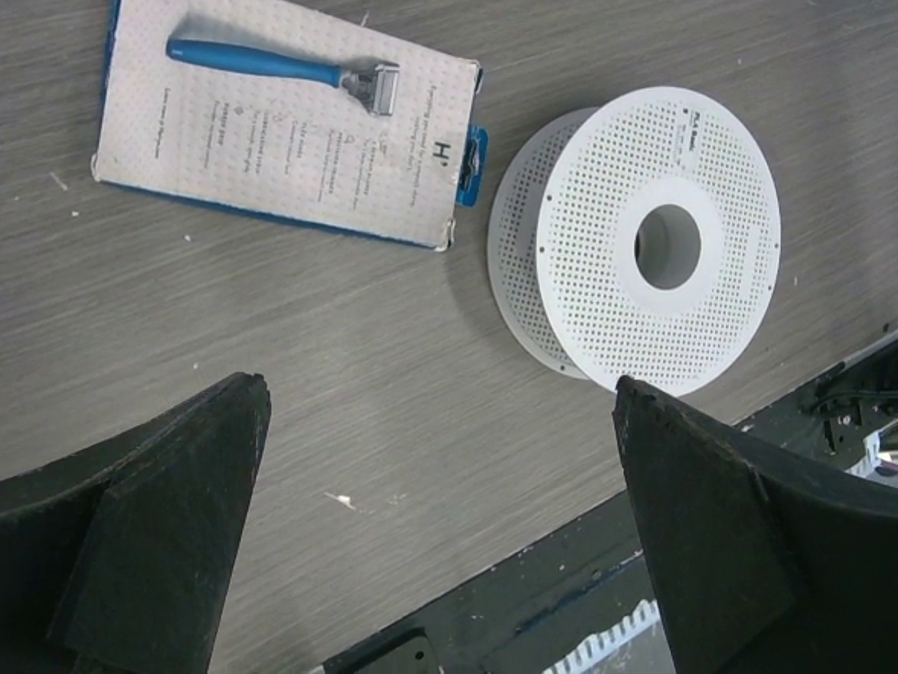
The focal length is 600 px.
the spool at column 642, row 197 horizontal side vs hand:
right
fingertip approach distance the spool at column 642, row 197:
8.1 inches
